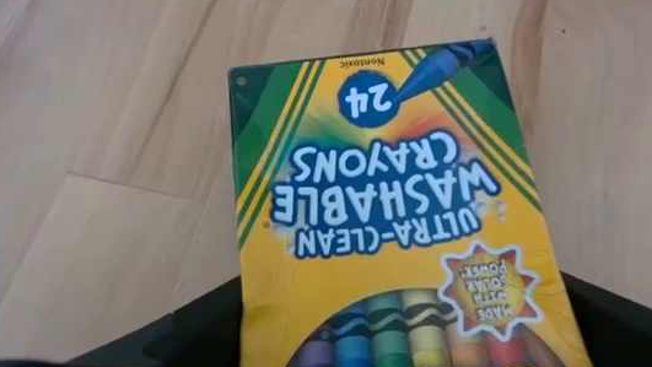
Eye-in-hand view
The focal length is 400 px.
(1) How far away from the viewer does the crayon box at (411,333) sit? Report lengths in cm. Round it. Leave out the unit.
Solution: 8
